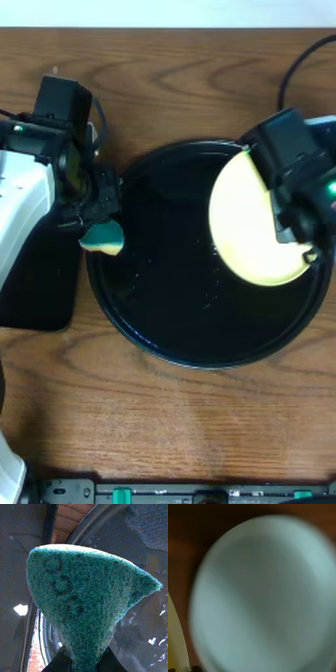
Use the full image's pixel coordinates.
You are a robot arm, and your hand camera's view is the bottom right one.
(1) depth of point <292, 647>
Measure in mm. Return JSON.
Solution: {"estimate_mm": 343}
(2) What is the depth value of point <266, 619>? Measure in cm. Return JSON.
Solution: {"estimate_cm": 33}
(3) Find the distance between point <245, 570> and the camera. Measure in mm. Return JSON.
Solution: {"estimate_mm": 313}
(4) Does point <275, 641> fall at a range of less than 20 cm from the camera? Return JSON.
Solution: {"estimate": false}
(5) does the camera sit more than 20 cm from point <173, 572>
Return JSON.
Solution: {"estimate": true}
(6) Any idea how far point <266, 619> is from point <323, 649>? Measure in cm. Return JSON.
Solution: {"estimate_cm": 8}
